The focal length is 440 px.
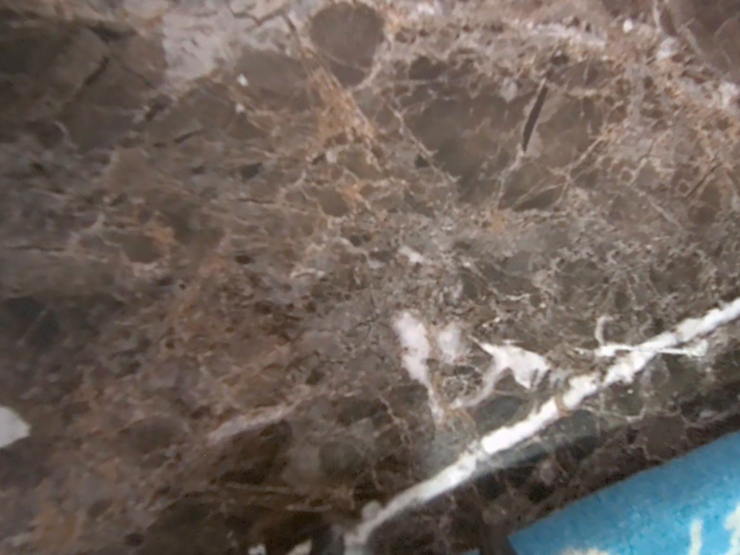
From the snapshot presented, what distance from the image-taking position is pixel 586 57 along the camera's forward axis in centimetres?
11.5

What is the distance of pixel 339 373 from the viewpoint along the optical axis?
10.3 cm

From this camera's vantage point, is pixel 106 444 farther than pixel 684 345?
No

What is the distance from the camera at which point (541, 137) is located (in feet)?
0.370

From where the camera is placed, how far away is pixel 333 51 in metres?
0.101

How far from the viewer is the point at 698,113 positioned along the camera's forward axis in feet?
0.404

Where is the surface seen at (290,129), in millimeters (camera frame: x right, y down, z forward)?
(-17, -30, 100)

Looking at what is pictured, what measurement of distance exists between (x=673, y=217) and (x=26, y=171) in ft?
0.512

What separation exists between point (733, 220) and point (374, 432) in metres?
0.124

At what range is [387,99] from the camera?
104mm

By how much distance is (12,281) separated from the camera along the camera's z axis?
3.55 inches

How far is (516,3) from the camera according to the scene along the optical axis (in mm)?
110

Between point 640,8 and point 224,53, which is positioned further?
point 640,8

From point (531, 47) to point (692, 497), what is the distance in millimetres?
115

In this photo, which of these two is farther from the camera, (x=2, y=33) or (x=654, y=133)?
(x=654, y=133)

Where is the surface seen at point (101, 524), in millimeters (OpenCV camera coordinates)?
(-54, 47, 94)

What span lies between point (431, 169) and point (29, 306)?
8.7 centimetres

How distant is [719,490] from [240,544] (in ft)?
0.395

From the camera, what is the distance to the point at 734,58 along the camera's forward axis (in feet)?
0.412

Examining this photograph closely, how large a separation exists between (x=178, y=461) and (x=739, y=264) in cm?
16.3

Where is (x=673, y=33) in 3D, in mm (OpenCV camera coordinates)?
(86, -64, 121)
